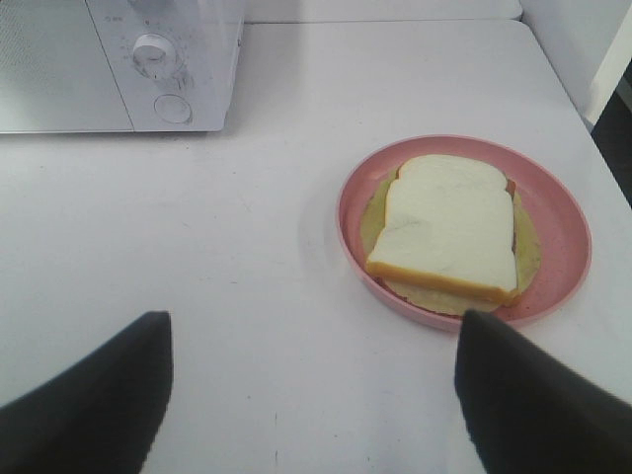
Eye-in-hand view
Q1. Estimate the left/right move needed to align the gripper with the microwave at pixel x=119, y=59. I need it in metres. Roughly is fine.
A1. 0.17 m to the left

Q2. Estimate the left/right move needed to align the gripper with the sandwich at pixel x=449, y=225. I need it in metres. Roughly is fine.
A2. 0.11 m to the right

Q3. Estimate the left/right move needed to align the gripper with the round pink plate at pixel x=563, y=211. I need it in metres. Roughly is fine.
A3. 0.22 m to the right

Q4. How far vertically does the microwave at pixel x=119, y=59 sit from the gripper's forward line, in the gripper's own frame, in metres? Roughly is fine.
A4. 0.05 m up

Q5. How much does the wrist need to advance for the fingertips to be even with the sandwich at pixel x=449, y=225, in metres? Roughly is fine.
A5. 0.26 m

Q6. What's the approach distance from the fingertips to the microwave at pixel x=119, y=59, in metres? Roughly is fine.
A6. 0.38 m

